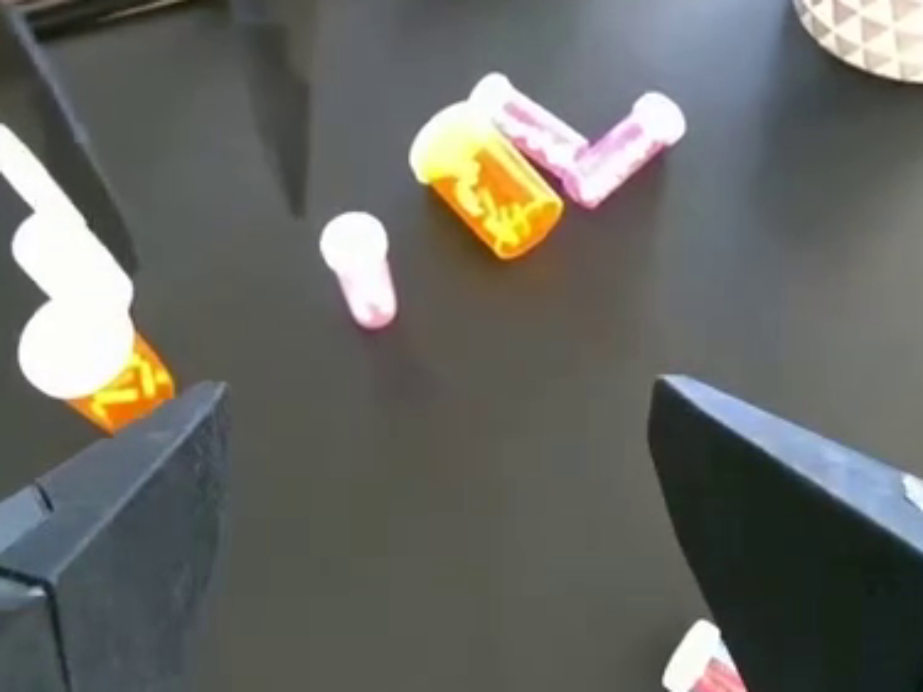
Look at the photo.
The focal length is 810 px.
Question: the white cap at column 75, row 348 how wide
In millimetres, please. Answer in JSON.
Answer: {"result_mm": 46}

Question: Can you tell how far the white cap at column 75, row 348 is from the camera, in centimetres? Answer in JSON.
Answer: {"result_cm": 31.9}

